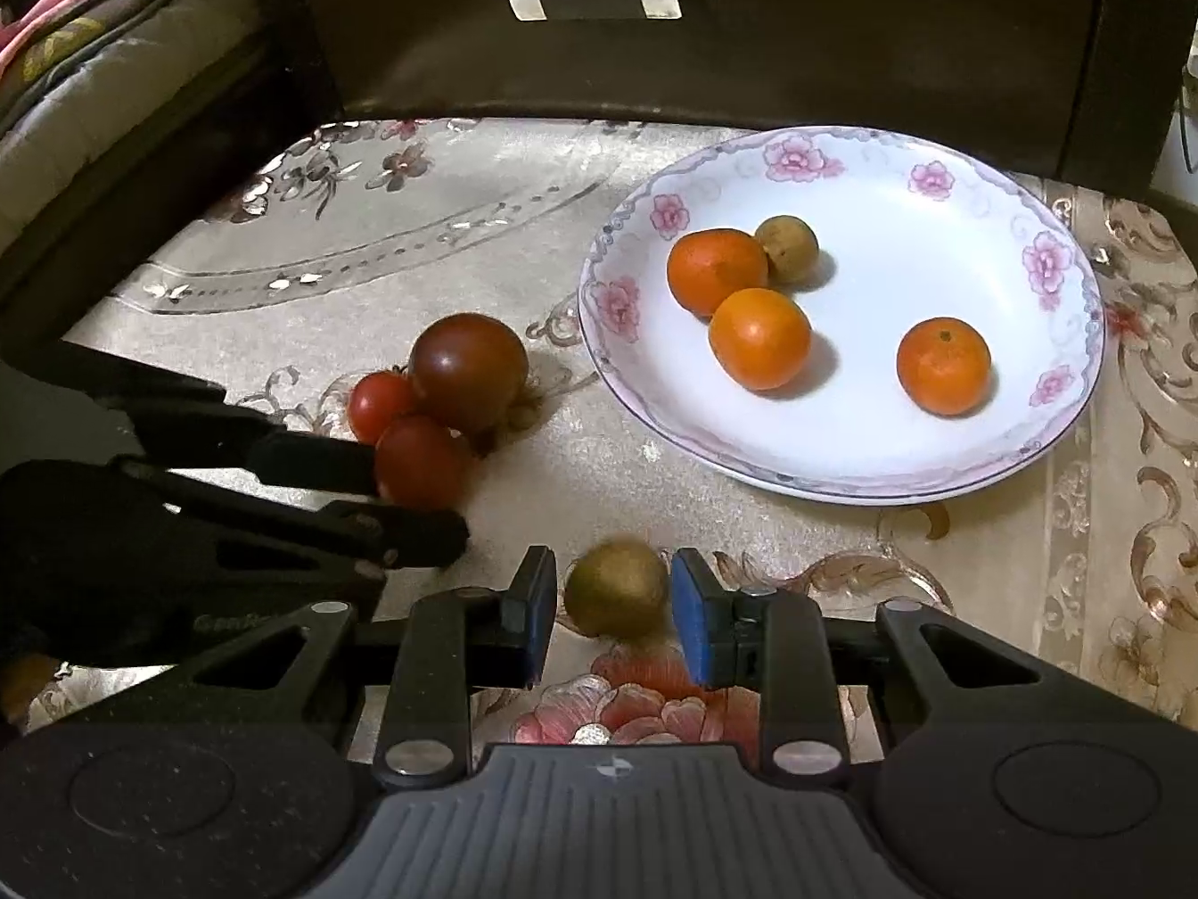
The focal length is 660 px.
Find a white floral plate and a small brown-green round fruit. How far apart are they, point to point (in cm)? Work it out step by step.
White floral plate: pixel (924, 231), depth ~ 24.2 cm
Small brown-green round fruit: pixel (791, 247), depth ~ 22.7 cm
Offset across the image ~ 6.4 cm
Depth offset = 24.2 - 22.7 = 1.5 cm
Distance = sqrt(offset across the image**2 + depth offset**2) = sqrt(6.4**2 + 1.5**2) = 6.6 cm
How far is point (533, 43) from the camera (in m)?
0.320
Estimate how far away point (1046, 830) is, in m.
0.039
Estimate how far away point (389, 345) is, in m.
0.276
